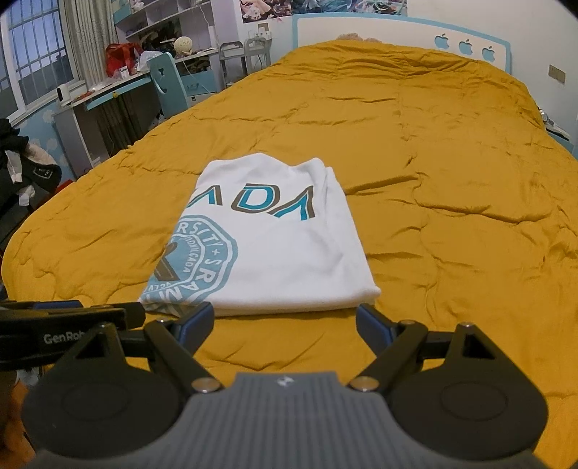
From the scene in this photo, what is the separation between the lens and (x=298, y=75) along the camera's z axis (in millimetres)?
1243

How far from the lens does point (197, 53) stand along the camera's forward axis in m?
1.574

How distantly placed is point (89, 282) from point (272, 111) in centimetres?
71.4

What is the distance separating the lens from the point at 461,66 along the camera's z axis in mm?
1053

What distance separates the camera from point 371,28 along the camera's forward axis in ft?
4.510

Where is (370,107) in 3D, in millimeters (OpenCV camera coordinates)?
(272, -444, 776)

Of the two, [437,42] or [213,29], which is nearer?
[437,42]

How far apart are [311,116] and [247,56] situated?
1.360 metres

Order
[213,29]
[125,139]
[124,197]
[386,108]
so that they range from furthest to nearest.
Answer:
1. [125,139]
2. [213,29]
3. [386,108]
4. [124,197]

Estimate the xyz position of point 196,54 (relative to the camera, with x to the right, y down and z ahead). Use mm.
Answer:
(-689, -1407, 1565)

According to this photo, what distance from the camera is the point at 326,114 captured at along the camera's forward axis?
2.357 feet

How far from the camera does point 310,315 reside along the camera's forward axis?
9.22 inches

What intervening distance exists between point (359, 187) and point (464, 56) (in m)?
1.732

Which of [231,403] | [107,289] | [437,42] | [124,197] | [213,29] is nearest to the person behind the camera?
[231,403]

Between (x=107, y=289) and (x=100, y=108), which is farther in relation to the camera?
(x=100, y=108)

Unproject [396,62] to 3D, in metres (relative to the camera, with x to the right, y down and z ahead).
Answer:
(0.611, -1.017, 1.175)

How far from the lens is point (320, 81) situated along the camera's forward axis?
1.129 meters

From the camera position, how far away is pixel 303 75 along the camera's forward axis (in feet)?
4.050

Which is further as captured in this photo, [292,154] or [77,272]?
[292,154]

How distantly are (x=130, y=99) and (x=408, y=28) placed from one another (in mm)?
2594

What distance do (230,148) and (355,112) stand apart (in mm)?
416

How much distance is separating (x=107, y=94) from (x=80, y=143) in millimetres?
452

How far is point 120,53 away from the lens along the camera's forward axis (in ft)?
5.687
